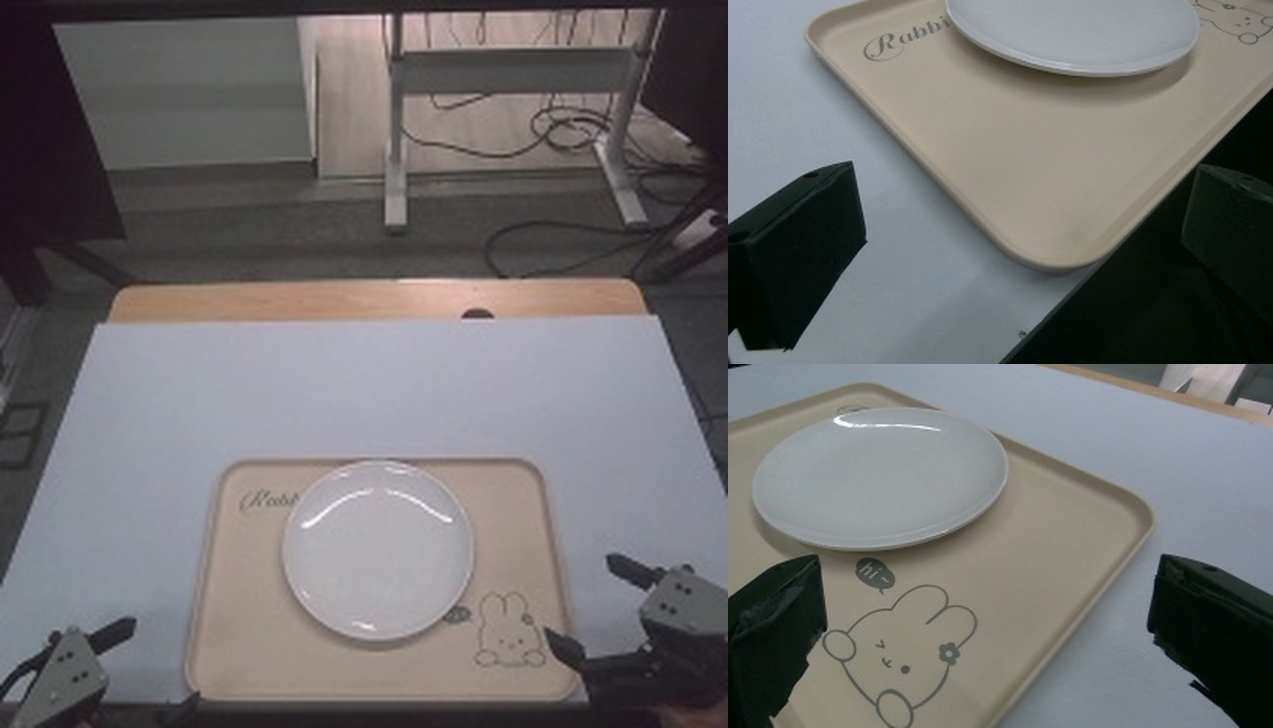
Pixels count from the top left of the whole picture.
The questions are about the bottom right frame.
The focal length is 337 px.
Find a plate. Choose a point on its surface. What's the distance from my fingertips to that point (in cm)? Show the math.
Where the fingertips would meet: pixel (983, 566), depth ~ 11.2 cm
Plate: pixel (880, 474), depth ~ 29.1 cm
Ahead = object depth - fingertip depth = 29.1 - 11.2 = 17.9 cm
Right of the fingertips ~ -7.6 cm
Down from the fingertips ~ -6.8 cm
Total distance = sqrt(ahead**2 + right**2 + down**2) = sqrt(17.9**2 + (-7.6)**2 + (-6.8)**2) = 20.6 cm
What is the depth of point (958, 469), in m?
0.29
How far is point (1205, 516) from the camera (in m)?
0.26
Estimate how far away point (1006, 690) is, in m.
0.16
